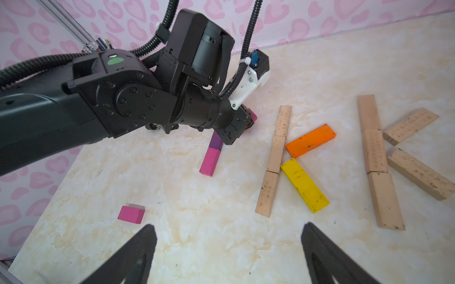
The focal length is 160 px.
Operator: How far do the fingertips need to slide left or right to match up with the laid pink block at 210,161? Give it in mm. No need to be exact. Don't use digits.
Robot: Left thirty-seven millimetres
Operator: what sideways move puts the gripper in line with the yellow block at 304,188? Give it in mm. No need to be exact. Don't use digits.
Robot: Right one hundred thirty-six millimetres
Operator: Is 200 millimetres more than the distance from the fingertips to the orange block at 311,140? (Y/N)
Robot: N
